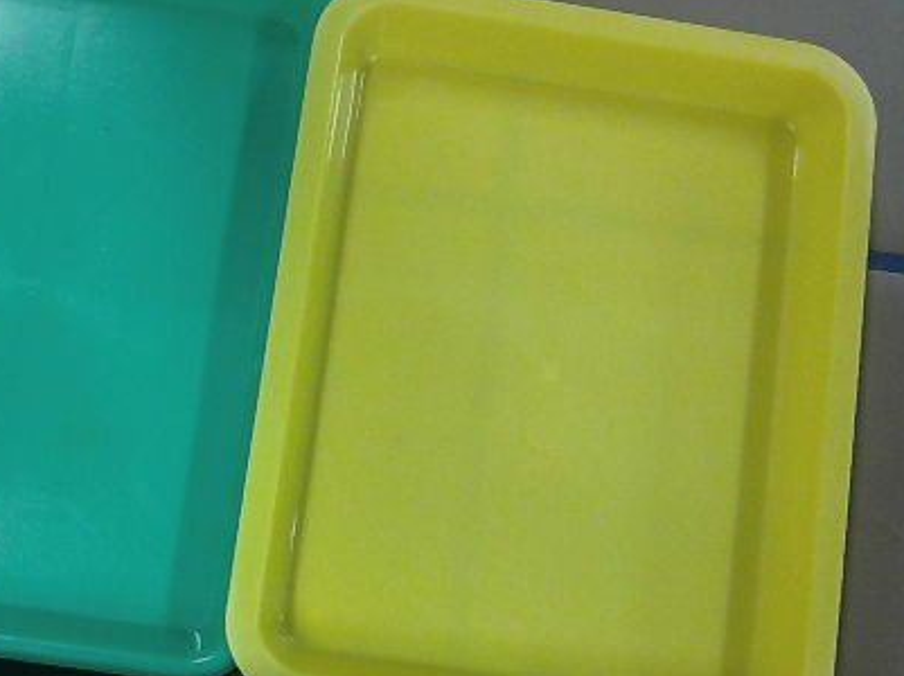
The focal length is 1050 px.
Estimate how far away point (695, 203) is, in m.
0.501
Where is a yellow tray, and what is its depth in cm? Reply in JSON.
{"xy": [557, 420], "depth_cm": 48.5}
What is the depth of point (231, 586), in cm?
44.3
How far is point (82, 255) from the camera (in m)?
0.485
